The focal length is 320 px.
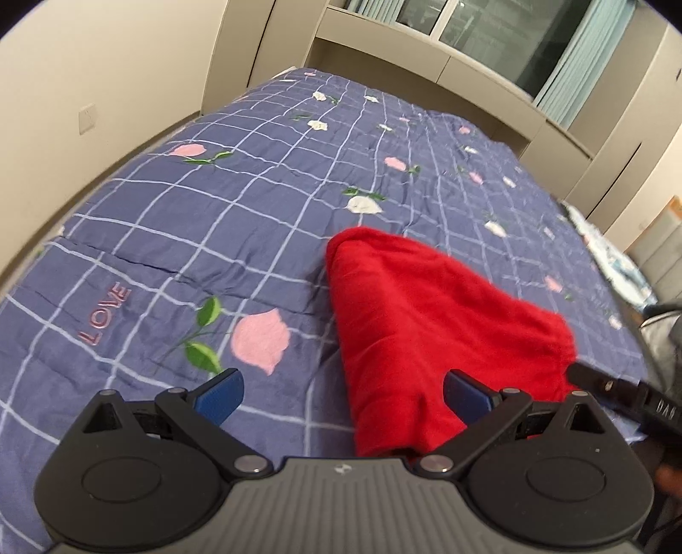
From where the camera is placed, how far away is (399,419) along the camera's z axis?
0.154 m

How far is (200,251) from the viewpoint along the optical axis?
0.803 ft

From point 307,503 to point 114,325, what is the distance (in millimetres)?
199

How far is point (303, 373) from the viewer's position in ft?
0.691

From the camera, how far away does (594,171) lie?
4.813 feet

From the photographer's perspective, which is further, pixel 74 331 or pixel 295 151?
pixel 295 151

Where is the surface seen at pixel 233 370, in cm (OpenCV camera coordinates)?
(-4.8, 3.2, 12.8)

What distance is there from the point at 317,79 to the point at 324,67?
38.48 inches

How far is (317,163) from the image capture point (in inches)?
16.74

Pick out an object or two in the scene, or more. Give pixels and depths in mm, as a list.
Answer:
- bed (192, 222): 259 mm

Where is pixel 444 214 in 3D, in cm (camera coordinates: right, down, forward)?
(15.6, -12.9, 47.2)

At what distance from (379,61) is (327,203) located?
1.628 m

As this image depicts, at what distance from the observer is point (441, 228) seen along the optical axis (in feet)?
1.429

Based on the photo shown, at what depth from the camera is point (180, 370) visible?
181 millimetres

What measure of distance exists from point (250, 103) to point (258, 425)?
59.7 cm

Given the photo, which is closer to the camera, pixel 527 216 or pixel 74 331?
pixel 74 331

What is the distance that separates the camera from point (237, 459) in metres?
0.060

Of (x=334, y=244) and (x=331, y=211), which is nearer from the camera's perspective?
(x=334, y=244)
